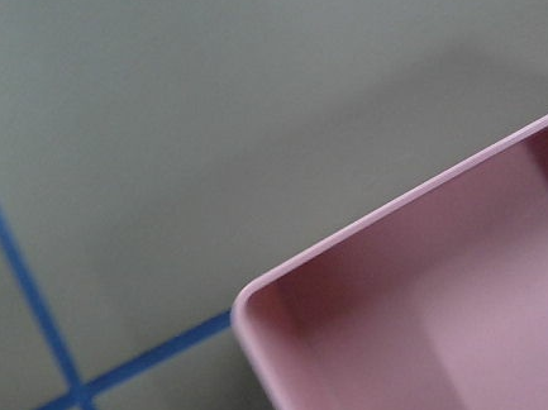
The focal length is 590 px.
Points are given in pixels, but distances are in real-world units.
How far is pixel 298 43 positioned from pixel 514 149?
0.451 ft

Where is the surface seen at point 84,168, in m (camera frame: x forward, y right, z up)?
(0.346, -0.112, 0.021)

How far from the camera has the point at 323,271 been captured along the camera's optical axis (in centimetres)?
33.0

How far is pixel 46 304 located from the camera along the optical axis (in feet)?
1.115

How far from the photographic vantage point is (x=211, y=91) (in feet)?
1.143

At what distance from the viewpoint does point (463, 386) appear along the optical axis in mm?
323

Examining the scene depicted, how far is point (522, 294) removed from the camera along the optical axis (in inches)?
12.81

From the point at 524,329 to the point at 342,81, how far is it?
0.172 metres

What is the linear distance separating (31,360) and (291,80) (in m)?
0.223

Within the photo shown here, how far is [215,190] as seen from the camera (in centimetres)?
34.3

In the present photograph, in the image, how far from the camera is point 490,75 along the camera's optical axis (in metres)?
0.345

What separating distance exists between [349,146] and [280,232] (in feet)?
0.211

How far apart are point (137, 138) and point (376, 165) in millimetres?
141

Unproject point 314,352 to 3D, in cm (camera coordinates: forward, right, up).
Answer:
(32.7, 2.2, -8.2)

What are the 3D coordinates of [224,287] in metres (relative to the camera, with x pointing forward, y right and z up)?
(0.338, -0.028, -0.048)

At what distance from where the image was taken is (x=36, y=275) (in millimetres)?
342

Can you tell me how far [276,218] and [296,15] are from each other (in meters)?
0.121

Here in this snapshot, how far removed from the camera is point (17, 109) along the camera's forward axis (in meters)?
0.350
